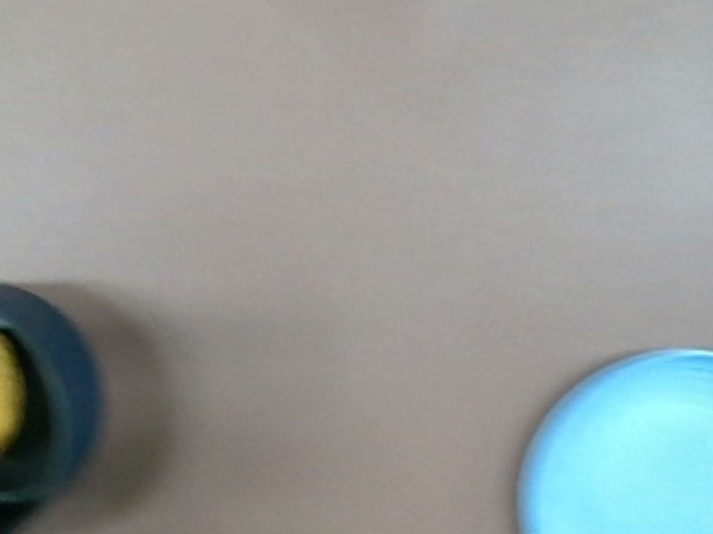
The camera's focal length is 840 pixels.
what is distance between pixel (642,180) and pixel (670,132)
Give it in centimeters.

My estimate is 3.3 cm.

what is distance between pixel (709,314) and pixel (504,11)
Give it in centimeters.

My estimate is 23.1 cm.

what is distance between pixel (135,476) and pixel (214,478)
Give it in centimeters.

My estimate is 5.7 cm.

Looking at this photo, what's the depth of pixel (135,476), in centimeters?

57.2 cm, roughly.

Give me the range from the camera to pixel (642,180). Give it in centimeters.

That's 53.3 cm.

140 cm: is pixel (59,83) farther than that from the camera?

no

